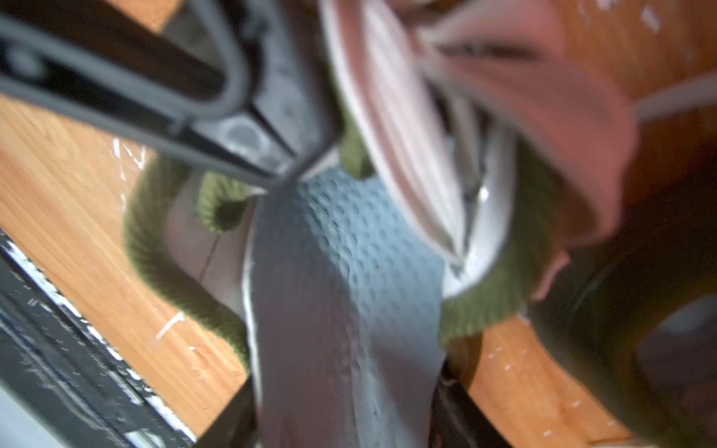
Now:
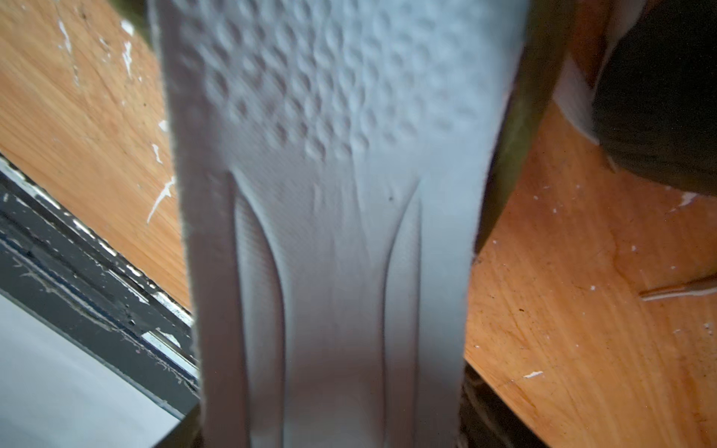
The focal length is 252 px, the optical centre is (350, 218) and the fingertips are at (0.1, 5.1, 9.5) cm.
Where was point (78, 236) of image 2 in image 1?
[89, 340]
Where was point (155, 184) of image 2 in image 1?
[170, 310]
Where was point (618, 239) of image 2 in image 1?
[563, 394]
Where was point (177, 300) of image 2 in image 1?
[169, 406]
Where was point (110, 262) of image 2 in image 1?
[112, 365]
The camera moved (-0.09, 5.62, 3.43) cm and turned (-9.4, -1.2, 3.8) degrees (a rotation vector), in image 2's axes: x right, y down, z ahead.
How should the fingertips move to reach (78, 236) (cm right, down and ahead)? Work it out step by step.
Same point in image 1: (89, 340)
Lens distortion: small, but non-square pixels can throw off triangulation
Estimated depth ≈ 17.7 cm
Right of the camera = (x - centre x) * depth / focal length = (78 - 350) * 17.7 / 252 = -19.1 cm
Down from the camera = (y - centre y) * depth / focal length = (236 - 218) * 17.7 / 252 = 1.3 cm
Offset = (right, down, depth) - fingertips = (-19.1, 1.3, 17.7) - (0.1, 5.1, 9.5) = (-19.2, -3.8, 8.2) cm
Would closing now pinch that exact spot? no
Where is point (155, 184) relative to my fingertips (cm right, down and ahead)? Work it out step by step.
Same point in image 1: (170, 310)
Lens distortion: small, but non-square pixels can throw off triangulation
Estimated depth ≈ 14.9 cm
Right of the camera = (x - centre x) * depth / focal length = (155 - 350) * 14.9 / 252 = -11.5 cm
Down from the camera = (y - centre y) * depth / focal length = (184 - 218) * 14.9 / 252 = -2.0 cm
Offset = (right, down, depth) - fingertips = (-11.5, -2.0, 14.9) - (0.1, 5.1, 9.5) = (-11.6, -7.1, 5.4) cm
Would closing now pinch that exact spot? no
